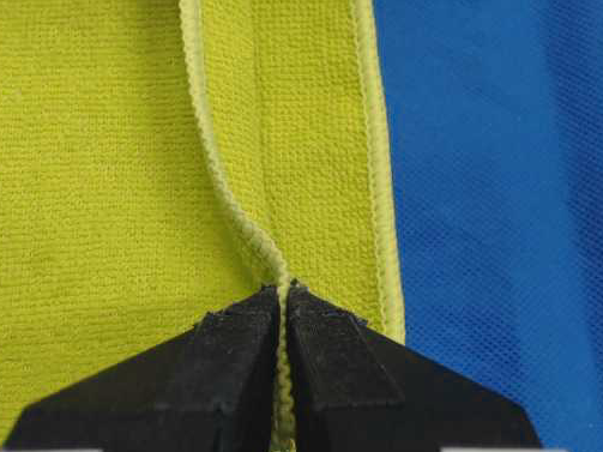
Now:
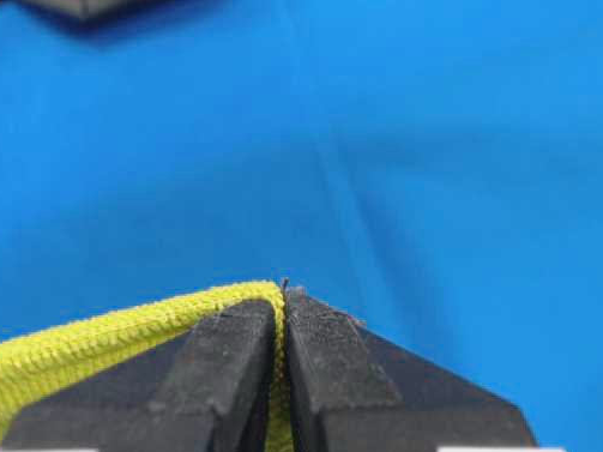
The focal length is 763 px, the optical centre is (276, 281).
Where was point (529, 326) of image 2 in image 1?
out of view
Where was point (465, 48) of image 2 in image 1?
out of view
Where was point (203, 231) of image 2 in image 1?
out of view
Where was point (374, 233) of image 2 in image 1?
out of view
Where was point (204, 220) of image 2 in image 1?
out of view
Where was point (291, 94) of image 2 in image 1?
out of view
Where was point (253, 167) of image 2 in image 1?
out of view
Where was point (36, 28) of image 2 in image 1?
out of view
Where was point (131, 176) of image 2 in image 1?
out of view
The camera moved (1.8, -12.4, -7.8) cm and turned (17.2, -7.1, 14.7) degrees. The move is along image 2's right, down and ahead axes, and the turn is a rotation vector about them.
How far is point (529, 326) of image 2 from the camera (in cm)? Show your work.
Match in image 1: out of view, so can't triangulate
Depth ≈ 32.9 cm
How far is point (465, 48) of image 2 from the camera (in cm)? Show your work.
Match in image 1: out of view, so can't triangulate
Depth ≈ 40.4 cm
